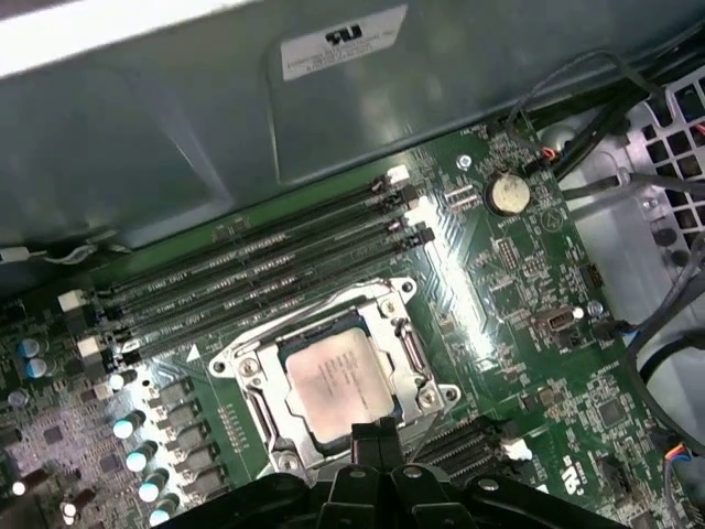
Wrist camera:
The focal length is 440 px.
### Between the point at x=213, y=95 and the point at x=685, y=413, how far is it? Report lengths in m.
0.286

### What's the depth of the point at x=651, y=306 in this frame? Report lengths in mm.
243

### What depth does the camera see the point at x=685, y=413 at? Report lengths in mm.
241

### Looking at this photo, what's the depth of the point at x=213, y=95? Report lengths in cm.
10.0

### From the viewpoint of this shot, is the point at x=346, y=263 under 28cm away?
Yes.

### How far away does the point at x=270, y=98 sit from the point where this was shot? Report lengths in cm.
11.3

